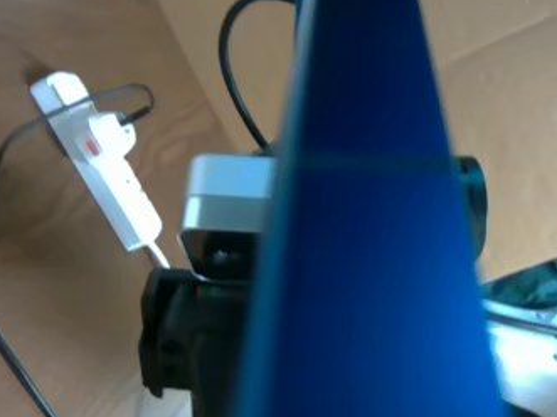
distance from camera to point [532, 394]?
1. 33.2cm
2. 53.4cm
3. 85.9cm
1
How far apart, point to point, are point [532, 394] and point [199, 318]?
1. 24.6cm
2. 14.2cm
1
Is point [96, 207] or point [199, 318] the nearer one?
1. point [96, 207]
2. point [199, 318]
2
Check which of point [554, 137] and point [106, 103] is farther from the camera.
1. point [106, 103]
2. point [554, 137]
2
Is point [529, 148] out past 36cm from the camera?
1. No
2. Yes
2
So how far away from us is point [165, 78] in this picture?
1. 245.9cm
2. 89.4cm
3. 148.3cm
2
